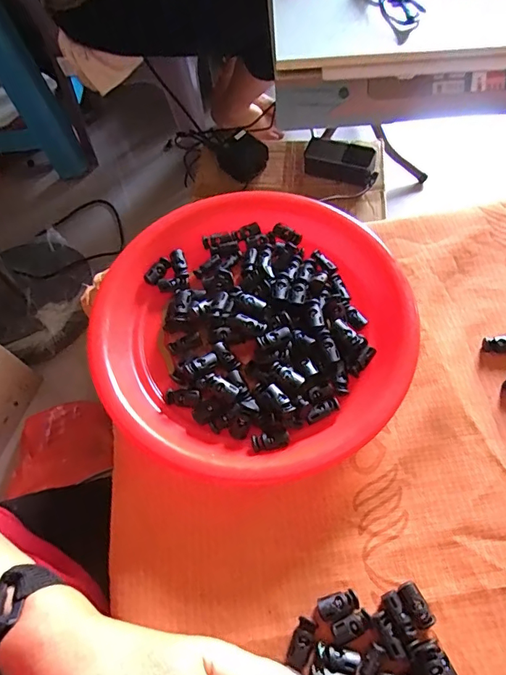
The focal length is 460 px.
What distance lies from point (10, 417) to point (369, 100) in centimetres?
84.4

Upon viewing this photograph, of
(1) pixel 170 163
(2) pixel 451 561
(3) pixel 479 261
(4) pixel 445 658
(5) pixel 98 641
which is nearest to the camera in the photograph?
(5) pixel 98 641

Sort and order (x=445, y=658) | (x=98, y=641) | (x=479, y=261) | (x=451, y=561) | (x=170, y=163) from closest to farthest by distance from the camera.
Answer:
(x=98, y=641)
(x=445, y=658)
(x=451, y=561)
(x=479, y=261)
(x=170, y=163)

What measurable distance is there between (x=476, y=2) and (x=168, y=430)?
2.294 ft

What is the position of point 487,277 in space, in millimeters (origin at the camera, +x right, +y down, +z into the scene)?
(217, -56, 425)

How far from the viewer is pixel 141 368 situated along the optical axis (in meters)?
0.380

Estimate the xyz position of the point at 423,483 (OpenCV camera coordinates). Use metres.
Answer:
(0.127, 0.109, 0.345)

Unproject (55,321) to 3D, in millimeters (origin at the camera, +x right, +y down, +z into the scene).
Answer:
(-415, -33, 970)

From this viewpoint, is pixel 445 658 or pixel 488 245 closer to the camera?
pixel 445 658

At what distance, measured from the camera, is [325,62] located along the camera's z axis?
0.556 metres

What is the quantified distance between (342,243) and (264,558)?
264mm

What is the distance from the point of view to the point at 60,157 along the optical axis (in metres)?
1.298

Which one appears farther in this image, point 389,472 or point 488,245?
point 488,245

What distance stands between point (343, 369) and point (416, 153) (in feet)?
3.044

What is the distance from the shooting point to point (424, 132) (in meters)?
1.060

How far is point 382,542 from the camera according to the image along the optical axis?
0.330 metres

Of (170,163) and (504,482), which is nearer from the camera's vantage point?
(504,482)

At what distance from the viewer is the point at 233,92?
3.736 feet

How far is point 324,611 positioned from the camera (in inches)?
12.04

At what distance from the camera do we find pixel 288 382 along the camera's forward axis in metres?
0.349

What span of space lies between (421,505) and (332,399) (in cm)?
10.0

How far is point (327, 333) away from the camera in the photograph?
36.6 centimetres

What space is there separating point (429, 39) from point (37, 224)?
1.093 meters
